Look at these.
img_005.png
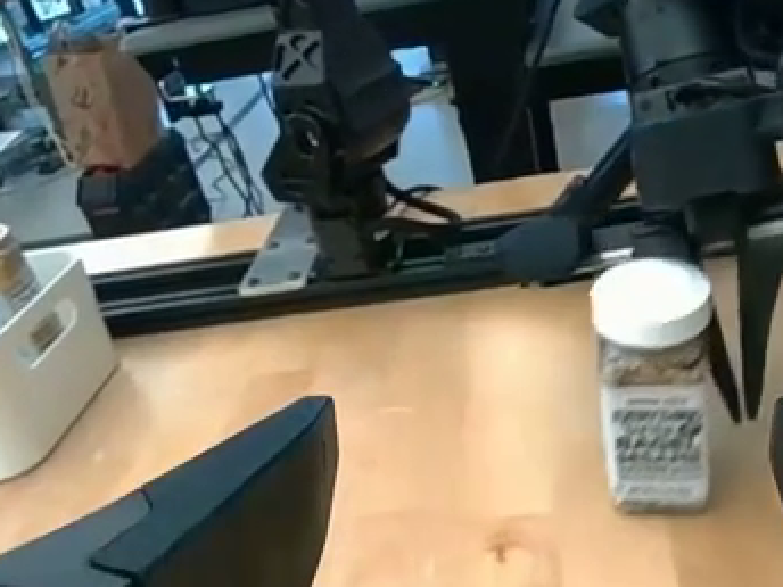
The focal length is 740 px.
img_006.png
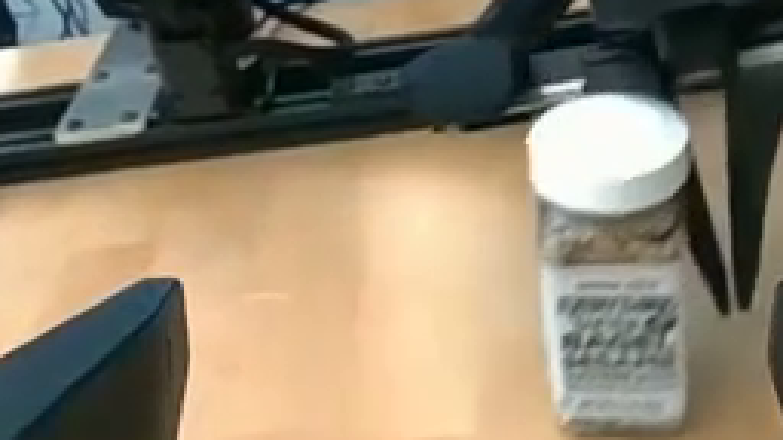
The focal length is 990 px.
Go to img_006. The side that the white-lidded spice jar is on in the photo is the right.
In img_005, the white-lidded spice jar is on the right.
